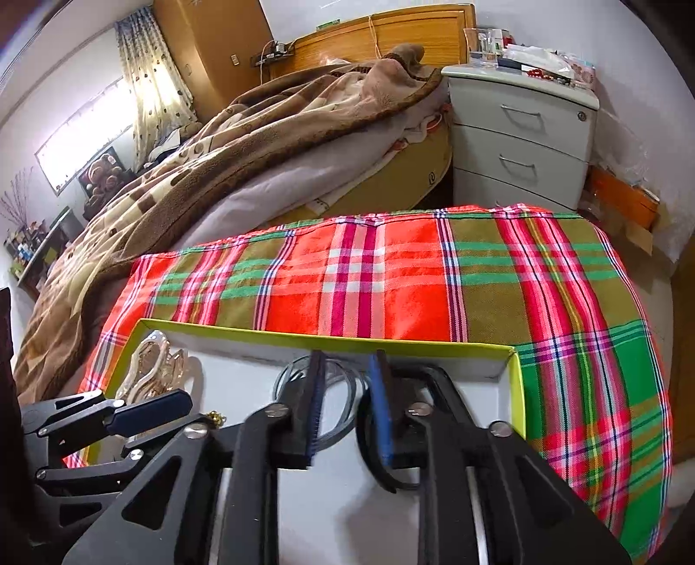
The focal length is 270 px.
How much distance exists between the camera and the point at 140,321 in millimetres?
186

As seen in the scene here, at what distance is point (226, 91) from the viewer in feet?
4.186

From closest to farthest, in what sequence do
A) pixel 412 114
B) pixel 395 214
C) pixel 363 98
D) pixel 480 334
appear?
pixel 480 334 < pixel 395 214 < pixel 412 114 < pixel 363 98

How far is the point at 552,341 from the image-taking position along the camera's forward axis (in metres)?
0.123

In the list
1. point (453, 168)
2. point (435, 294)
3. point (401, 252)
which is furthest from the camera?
point (453, 168)

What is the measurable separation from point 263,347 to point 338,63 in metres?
1.332

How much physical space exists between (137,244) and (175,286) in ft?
0.900

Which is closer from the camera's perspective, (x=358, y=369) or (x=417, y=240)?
(x=358, y=369)

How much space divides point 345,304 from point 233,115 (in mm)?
1235

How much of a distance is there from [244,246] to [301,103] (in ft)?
2.619

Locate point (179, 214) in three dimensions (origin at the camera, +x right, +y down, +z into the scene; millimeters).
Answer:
(-303, -142, 407)

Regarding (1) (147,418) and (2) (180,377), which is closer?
(1) (147,418)

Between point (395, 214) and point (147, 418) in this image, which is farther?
point (395, 214)

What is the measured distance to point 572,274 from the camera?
14.4cm

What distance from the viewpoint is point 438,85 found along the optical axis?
1.674 feet

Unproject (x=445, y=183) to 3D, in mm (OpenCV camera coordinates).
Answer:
(314, -341, 753)

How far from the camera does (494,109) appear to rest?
0.458 meters

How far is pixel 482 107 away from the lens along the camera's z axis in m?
0.479

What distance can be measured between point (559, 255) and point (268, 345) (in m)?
0.219

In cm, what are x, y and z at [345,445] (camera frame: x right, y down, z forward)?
(0.0, 8.0, 12.3)

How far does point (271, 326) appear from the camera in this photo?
0.182m

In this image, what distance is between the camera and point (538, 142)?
436 millimetres

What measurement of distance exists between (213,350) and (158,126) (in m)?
2.540
